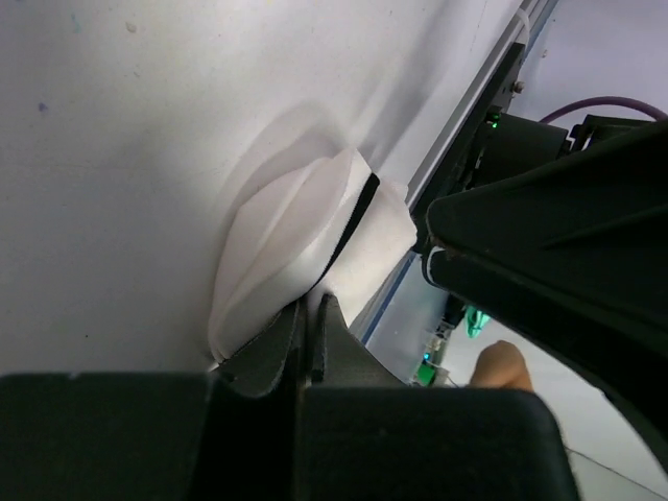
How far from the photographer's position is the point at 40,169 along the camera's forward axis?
65mm

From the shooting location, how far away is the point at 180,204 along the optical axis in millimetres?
95

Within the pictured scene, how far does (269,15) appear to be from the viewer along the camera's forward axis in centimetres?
9.6

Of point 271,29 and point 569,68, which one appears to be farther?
point 569,68

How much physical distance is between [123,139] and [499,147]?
28.5 centimetres

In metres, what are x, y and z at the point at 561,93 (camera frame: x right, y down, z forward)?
(0.316, -0.221, 0.559)

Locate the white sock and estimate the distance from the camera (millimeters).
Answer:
(297, 235), 113 millimeters

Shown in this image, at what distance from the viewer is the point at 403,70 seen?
0.574 ft

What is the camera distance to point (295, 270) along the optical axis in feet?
0.377

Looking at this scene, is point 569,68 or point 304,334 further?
point 569,68

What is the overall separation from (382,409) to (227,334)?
0.093m

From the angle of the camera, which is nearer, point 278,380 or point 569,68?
point 278,380

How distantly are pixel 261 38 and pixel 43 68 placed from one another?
0.050 m

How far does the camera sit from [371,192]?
0.150m

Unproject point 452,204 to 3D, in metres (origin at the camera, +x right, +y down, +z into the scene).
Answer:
(0.039, -0.016, 0.132)

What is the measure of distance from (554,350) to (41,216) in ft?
0.528

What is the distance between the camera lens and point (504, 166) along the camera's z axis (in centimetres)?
30.3

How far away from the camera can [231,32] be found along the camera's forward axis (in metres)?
0.088
